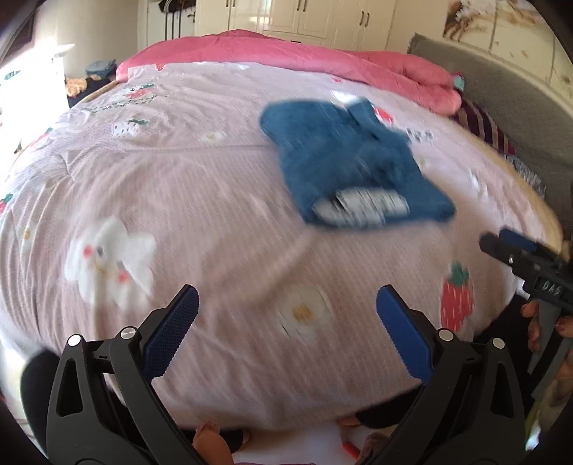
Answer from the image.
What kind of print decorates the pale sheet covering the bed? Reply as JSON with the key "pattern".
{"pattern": "white flowers and red strawberries"}

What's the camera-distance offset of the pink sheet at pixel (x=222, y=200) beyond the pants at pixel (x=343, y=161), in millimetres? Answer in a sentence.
Relative to the camera, the pink sheet at pixel (x=222, y=200) is deeper than the pants at pixel (x=343, y=161) by 26 mm.

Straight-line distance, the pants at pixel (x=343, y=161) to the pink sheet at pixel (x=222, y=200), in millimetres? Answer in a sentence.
The Euclidean distance from the pants at pixel (x=343, y=161) to the pink sheet at pixel (x=222, y=200) measures 102 mm.

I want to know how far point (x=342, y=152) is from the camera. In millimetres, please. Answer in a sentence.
In camera coordinates, point (x=342, y=152) has a depth of 160 mm.

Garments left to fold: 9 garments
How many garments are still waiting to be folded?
There are 9 garments left to fold.

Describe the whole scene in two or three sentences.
A bed with a pale printed sheet fills most of the view, with a crumpled blue garment lying on it and a bright pink cloth bunched along the far side. Two black gripper fingers reach in from the bottom of the picture. Pale cupboards stand in the background.

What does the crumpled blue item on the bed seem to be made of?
Soft fabric

